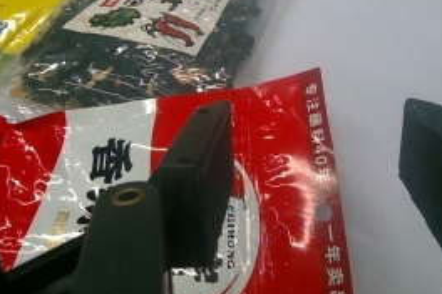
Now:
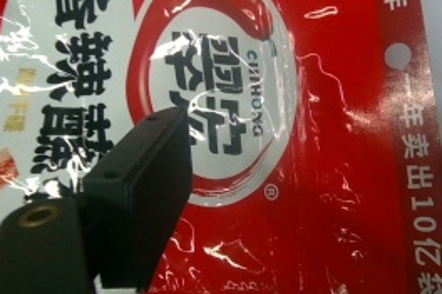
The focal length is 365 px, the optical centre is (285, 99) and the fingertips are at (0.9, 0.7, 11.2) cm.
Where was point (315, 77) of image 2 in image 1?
[272, 226]
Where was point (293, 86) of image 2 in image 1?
[257, 231]
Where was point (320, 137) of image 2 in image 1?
[274, 269]
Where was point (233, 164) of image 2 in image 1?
[211, 290]
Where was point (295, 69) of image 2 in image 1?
[259, 219]
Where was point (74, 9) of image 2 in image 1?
[106, 169]
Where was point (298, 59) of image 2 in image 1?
[262, 212]
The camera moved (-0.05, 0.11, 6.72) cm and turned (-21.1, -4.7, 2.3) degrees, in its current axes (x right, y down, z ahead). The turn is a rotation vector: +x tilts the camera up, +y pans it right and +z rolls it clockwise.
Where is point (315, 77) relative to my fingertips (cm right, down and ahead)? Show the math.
Match in image 1: (272, 226)
Lens distortion: small
Without the rotation = (272, 226) rotated by (21.1, 4.7, -2.3) degrees = (304, 87)
Parallax in x = 304 - 315 = -11 px
Pixels from centre = 304 - 285 = 19 px
Depth = (focal length * move right - pixels from centre * move ahead) / parallax = (365 * (-0.05) - 19 * 6.72) / (-11) = (-18.25 - 127.68) / (-11) = -145.93 / (-11) = 13.3 cm
Right of the camera = (x - centre x) * depth / focal length = (315 - 285) * 13.3 / 365 = 1.1 cm
Down from the camera = (y - centre y) * depth / focal length = (77 - 99) * 13.3 / 365 = -0.8 cm
From the fingertips = (right, down, depth) - fingertips = (1.1, -0.8, 13.3) - (0.9, 0.7, 11.2) = (0.2, -1.5, 2.1) cm
Between the fingers? no
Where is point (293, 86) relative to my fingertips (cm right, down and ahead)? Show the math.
Match in image 1: (257, 231)
Lens distortion: small
Without the rotation = (257, 231) rotated by (21.1, 4.7, -2.3) degrees = (290, 91)
Parallax in y = 91 - 86 = 5 px, too small to triangulate
Depth: about 13.9 cm
Right of the camera = (x - centre x) * depth / focal length = (293 - 285) * 13.9 / 365 = 0.3 cm
Down from the camera = (y - centre y) * depth / focal length = (86 - 99) * 13.9 / 365 = -0.5 cm
From the fingertips = (right, down, depth) - fingertips = (0.3, -0.5, 13.9) - (0.9, 0.7, 11.2) = (-0.6, -1.2, 2.7) cm
Between the fingers? no
